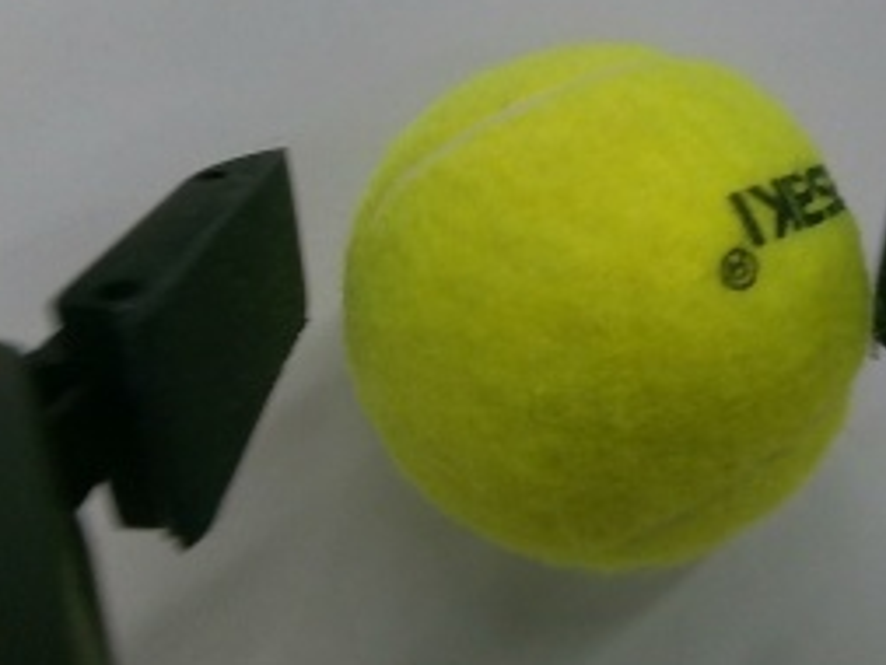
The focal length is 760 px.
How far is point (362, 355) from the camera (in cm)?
7.4
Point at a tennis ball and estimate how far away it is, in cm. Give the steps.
Location: (611, 313)
Opposite edges: (344, 308), (866, 308)
Size in the image = 866 − 344 = 522 px
Actual size ≈ 5.1 cm
Depth = focal length × actual size ÷ size in the image = 760 × 5.1 ÷ 522 = 7.4 cm
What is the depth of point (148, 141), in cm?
12.9
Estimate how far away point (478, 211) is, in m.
0.074
